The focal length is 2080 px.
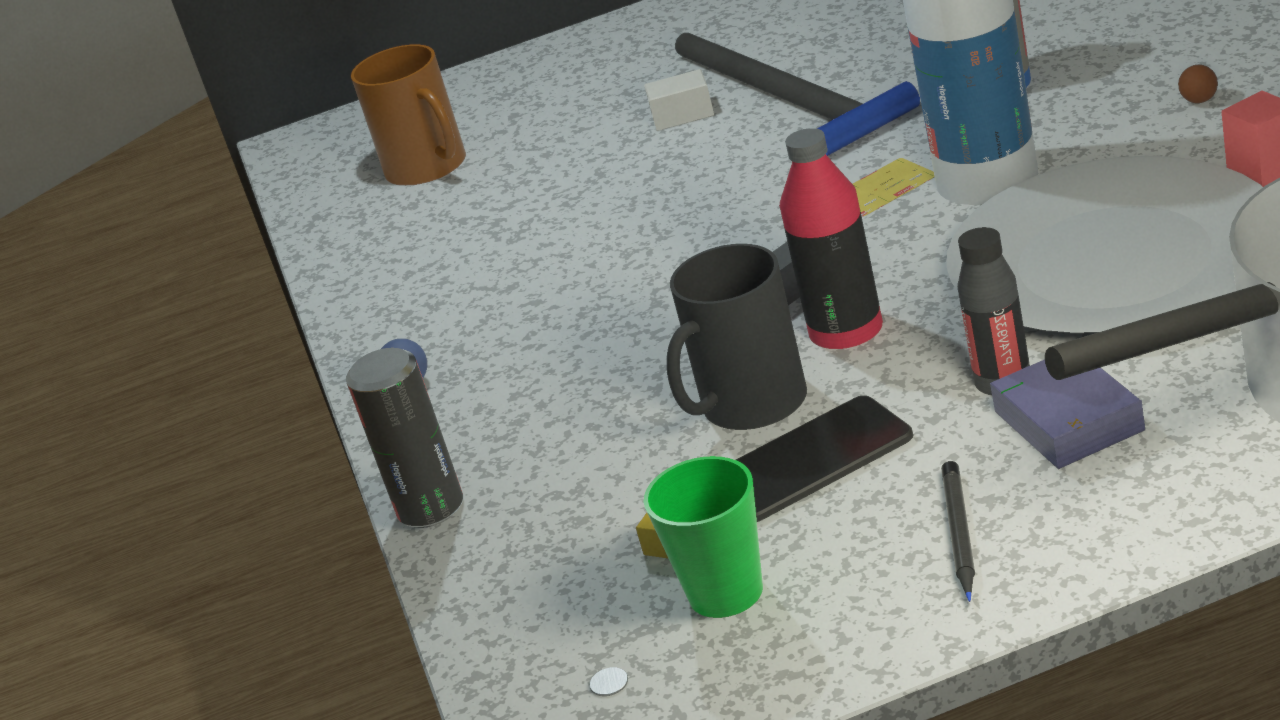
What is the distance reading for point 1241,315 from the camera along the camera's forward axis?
1.357 meters

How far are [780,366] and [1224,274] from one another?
346 mm

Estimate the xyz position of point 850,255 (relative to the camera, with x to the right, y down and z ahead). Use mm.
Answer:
(161, -80, 1594)

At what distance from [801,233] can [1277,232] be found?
347 mm

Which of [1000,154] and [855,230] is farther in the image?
[1000,154]

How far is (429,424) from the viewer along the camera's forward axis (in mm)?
1528

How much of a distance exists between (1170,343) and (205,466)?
7.592 feet

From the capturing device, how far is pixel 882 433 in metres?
1.515

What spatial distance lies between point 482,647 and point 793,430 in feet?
0.947

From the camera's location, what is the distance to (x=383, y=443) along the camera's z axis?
4.989 feet

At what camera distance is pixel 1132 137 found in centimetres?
180.4

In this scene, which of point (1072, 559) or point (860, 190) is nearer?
point (1072, 559)

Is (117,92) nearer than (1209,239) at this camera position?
No

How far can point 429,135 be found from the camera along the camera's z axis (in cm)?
203.2

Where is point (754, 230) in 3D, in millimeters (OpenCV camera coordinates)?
(100, -113, 1823)

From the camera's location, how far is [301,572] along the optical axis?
3.085 m

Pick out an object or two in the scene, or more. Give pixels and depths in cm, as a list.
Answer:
- coin [608, 681]: 136.8 cm
- can [405, 437]: 151.7 cm

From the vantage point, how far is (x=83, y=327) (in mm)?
3904
